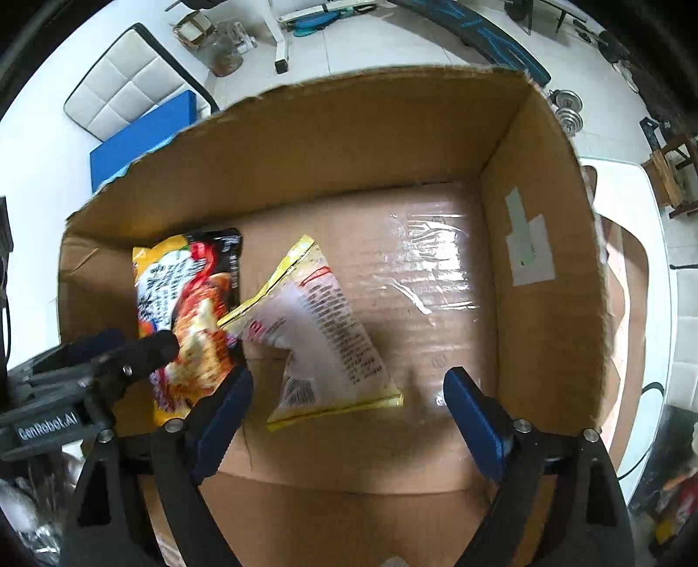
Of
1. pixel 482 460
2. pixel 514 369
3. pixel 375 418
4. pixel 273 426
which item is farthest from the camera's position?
pixel 375 418

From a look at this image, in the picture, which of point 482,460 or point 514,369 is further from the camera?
point 514,369

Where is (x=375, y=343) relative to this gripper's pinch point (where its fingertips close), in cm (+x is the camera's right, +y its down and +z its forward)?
(1.9, -0.4, 5.3)

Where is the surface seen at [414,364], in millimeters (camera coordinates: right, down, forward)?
(47, 48, 177)

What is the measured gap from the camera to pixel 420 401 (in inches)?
6.90

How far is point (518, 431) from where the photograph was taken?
64mm

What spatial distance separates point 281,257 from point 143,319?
0.428 feet

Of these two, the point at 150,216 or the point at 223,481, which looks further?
the point at 223,481

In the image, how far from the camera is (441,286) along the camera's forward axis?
0.568ft

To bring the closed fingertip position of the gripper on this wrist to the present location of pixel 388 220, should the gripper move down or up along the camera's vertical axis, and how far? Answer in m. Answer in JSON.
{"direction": "up", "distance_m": 0.088}

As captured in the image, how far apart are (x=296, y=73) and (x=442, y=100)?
56.14 inches

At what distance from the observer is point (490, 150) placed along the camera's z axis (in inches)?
4.82

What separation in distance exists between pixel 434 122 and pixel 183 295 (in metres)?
0.193

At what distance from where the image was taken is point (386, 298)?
181 mm

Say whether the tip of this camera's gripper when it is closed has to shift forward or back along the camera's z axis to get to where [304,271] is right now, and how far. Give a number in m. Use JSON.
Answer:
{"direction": "forward", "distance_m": 0.044}

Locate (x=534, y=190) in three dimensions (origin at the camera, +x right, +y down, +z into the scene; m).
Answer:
(0.086, -0.048, 0.094)

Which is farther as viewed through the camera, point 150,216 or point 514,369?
point 150,216

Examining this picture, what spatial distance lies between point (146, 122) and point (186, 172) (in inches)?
29.20

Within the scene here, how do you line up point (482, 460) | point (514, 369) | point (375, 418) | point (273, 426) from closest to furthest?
point (482, 460), point (514, 369), point (273, 426), point (375, 418)

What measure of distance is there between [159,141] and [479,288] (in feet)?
2.615

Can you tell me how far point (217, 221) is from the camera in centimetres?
20.0

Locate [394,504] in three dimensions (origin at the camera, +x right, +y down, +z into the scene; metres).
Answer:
(0.037, 0.163, 0.162)

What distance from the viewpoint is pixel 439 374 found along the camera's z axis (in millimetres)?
174

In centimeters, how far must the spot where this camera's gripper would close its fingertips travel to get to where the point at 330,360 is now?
1.8

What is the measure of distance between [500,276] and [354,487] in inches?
7.79

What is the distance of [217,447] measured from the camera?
0.231 ft

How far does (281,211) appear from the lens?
19.5 centimetres
